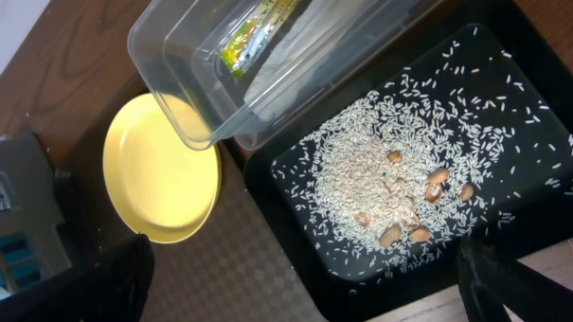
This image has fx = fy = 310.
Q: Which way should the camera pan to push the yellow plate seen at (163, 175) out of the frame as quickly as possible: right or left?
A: right
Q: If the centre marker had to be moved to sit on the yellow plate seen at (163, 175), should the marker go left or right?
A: left
